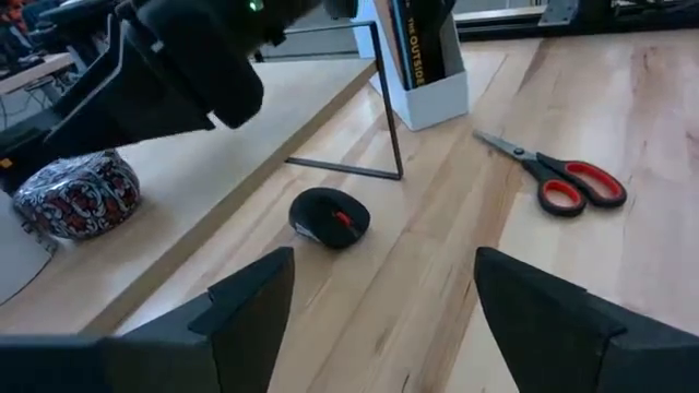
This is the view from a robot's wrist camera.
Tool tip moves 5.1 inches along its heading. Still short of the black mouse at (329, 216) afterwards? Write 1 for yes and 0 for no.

1

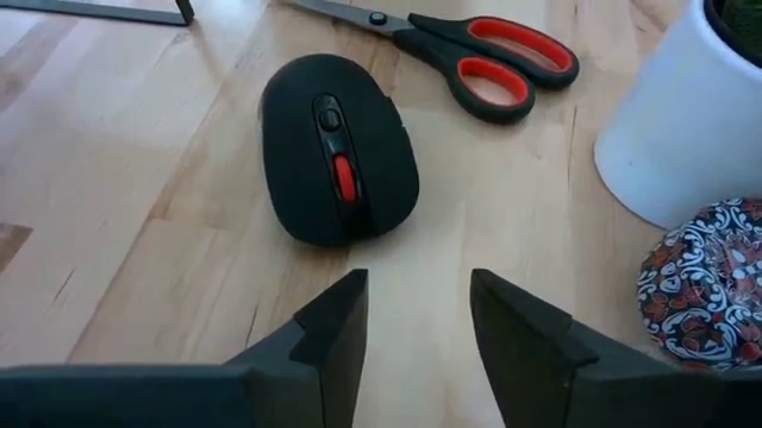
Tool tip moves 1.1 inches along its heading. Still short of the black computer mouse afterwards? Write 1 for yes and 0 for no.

1

